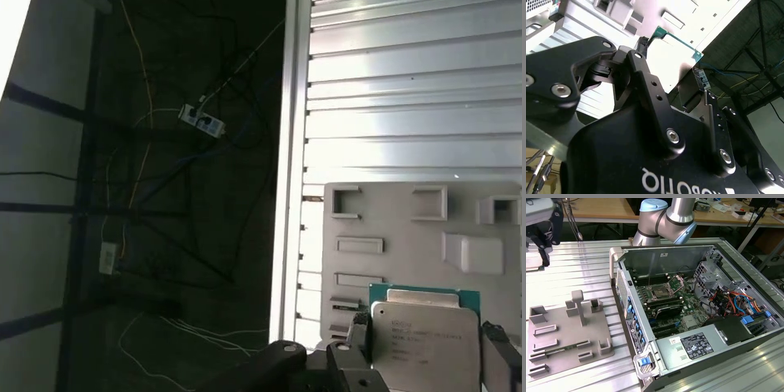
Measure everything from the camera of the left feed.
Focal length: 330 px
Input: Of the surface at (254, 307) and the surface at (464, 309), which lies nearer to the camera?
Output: surface at (464, 309)
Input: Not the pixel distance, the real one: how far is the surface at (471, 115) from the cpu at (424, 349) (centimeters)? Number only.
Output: 34.3
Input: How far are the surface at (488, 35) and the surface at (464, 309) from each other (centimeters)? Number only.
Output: 38.6
